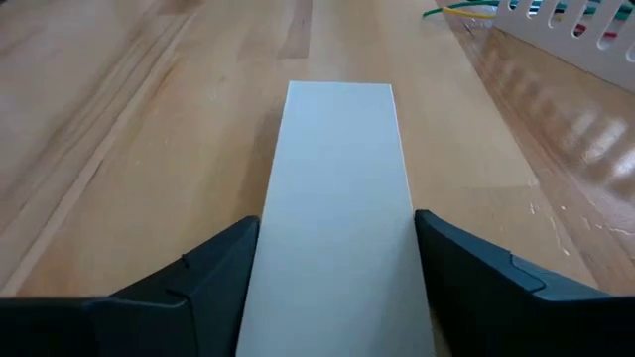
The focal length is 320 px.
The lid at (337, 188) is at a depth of eleven centimetres.
